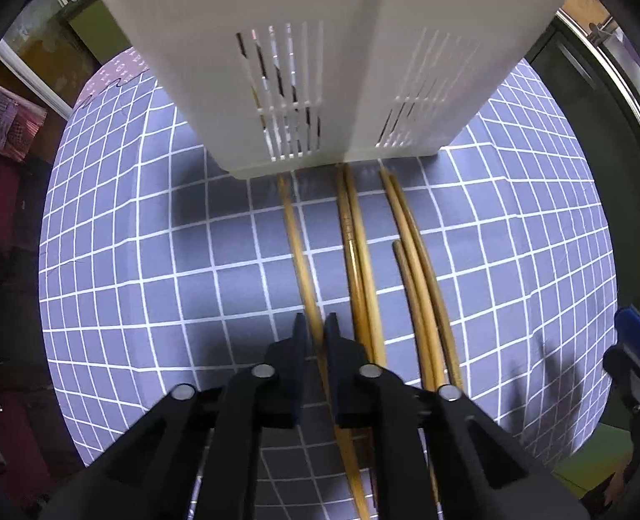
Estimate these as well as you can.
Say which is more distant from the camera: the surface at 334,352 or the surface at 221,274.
The surface at 221,274

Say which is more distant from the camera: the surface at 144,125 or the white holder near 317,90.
The surface at 144,125

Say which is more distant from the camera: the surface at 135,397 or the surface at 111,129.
The surface at 111,129

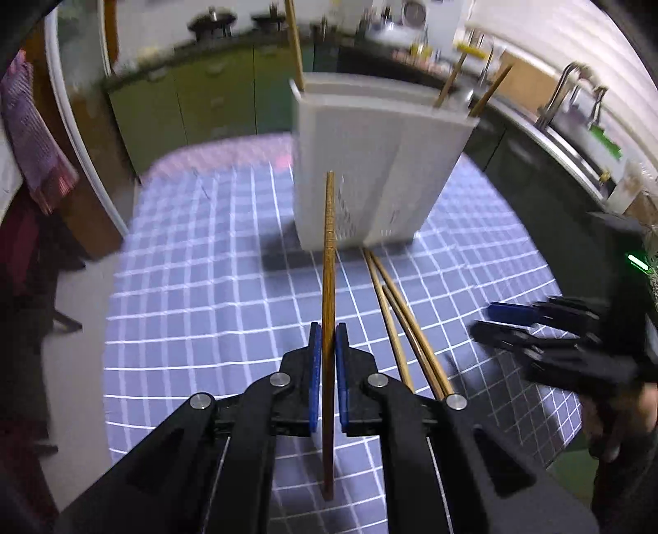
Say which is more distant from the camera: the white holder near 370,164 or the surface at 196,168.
The surface at 196,168

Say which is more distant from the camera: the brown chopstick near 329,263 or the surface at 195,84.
The surface at 195,84

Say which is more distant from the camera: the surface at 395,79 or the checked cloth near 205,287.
The surface at 395,79

